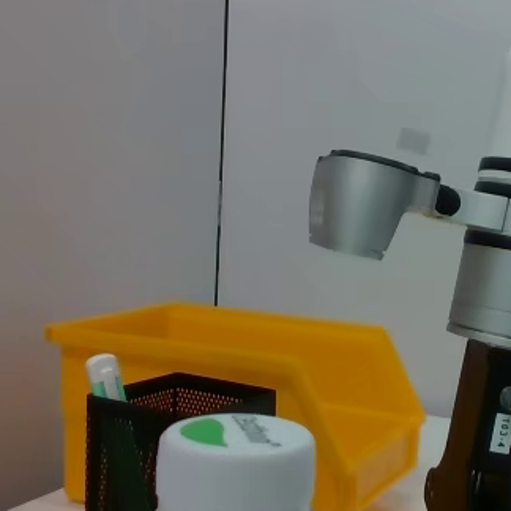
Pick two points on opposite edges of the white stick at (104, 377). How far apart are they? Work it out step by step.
Real size ≈ 2.2 cm
Endpoints: (100, 355), (108, 397)
Apparent size = √((108 − 100)² + (397 − 355)²) = 43 px
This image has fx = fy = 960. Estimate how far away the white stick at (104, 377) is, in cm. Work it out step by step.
Depth = focal length × real size / apparent size = 960 × 2.2 / 43 = 49.1 cm
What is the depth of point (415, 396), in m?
0.67
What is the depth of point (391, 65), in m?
0.90
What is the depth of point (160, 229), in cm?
85.6
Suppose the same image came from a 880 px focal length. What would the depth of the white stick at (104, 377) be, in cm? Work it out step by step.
Depth = focal length × real size / apparent size = 880 × 2.2 / 43 = 45.0 cm
